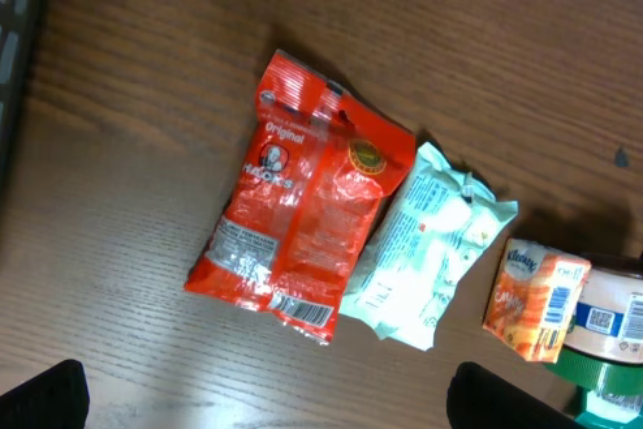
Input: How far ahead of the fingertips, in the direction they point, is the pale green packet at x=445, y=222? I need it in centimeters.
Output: 18.8
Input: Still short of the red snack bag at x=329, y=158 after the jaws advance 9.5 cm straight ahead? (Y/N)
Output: Y
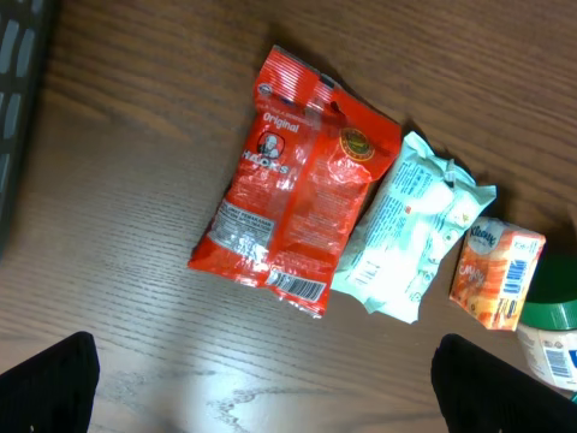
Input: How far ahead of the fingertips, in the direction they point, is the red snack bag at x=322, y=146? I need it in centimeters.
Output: 18.3
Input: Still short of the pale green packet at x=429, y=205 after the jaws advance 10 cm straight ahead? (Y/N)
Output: Y
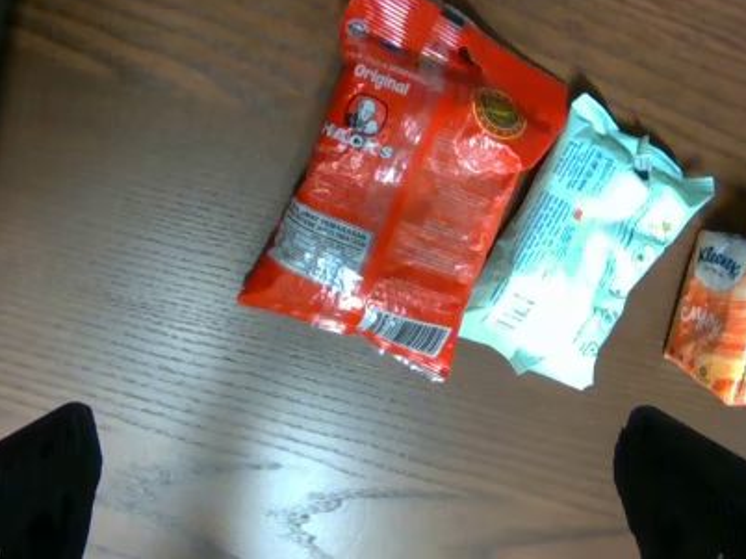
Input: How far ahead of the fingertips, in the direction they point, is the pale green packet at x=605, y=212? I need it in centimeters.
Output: 18.7
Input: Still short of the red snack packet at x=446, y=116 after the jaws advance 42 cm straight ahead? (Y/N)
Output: N
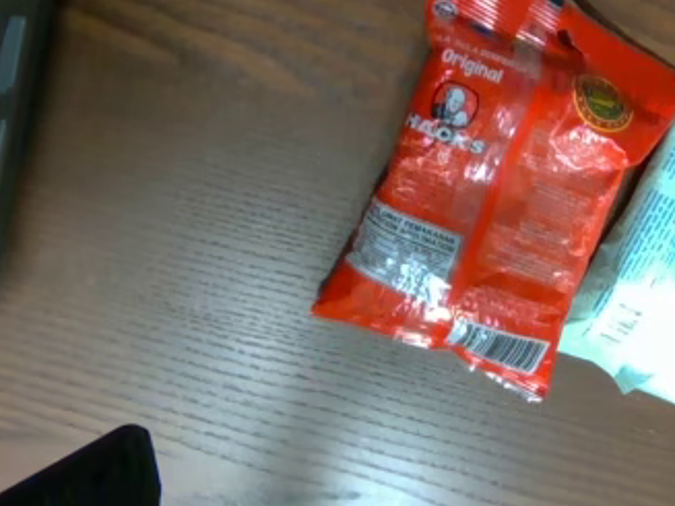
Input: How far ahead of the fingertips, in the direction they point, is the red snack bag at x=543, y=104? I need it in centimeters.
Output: 18.4
